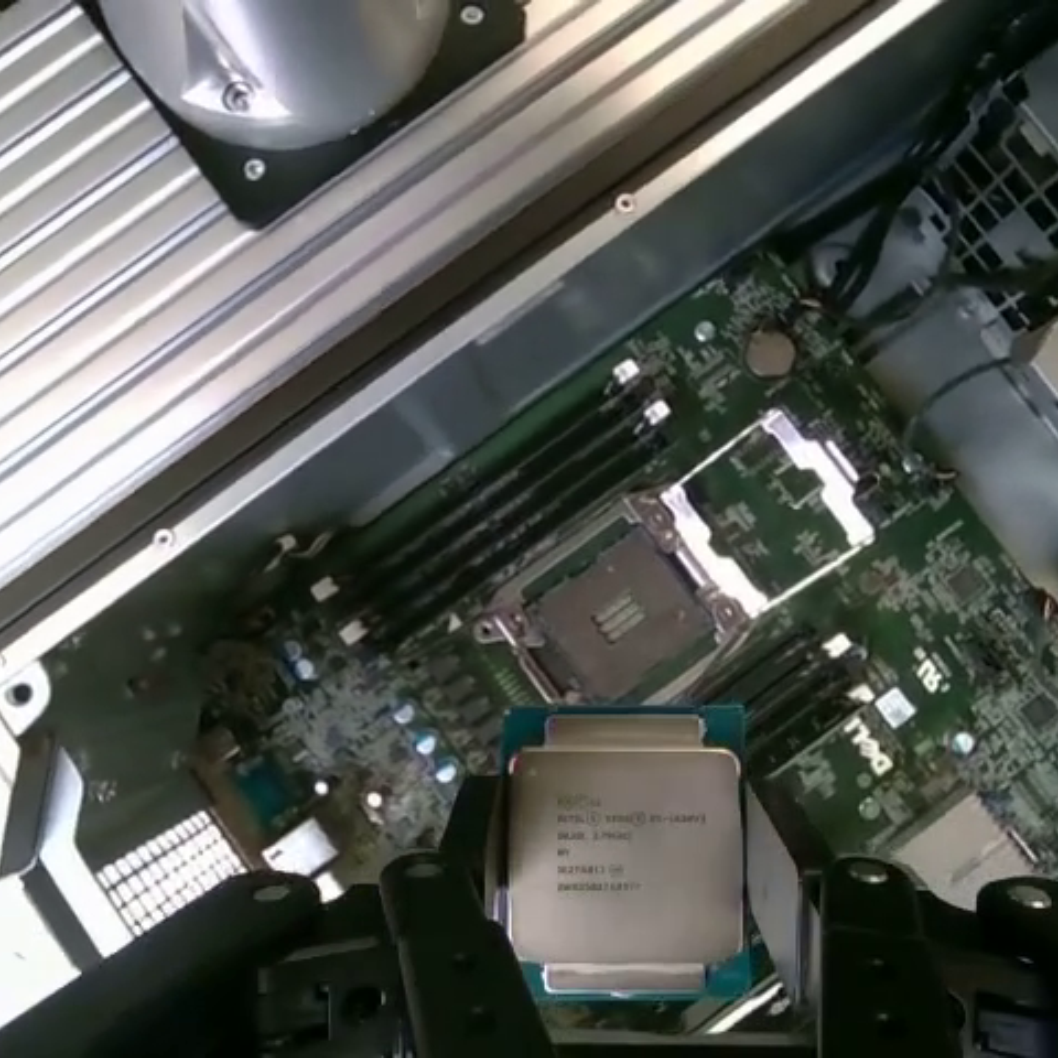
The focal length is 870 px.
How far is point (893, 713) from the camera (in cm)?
34.8
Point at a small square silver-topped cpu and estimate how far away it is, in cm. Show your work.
Location: (624, 836)
Opposite edges: (627, 748), (627, 964)
Apparent size = 964 - 748 = 216 px
Physical size ≈ 3.8 cm
Distance from the camera = focal length × physical size / apparent size = 870 × 3.8 / 216 = 15.3 cm
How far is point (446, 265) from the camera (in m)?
0.210
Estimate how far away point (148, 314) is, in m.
0.388
